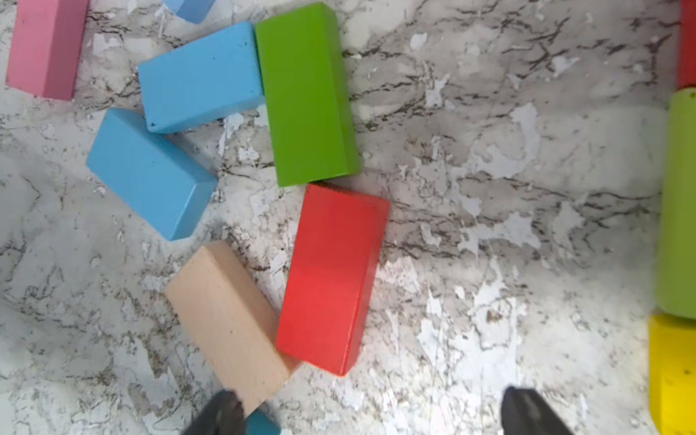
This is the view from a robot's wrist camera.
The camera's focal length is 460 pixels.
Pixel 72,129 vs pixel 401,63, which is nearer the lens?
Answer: pixel 401,63
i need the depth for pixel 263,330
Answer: approx. 18.3 cm
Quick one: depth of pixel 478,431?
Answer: approx. 17.0 cm
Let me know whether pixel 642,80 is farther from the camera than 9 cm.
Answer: yes
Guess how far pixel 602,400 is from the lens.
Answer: approx. 15.4 cm
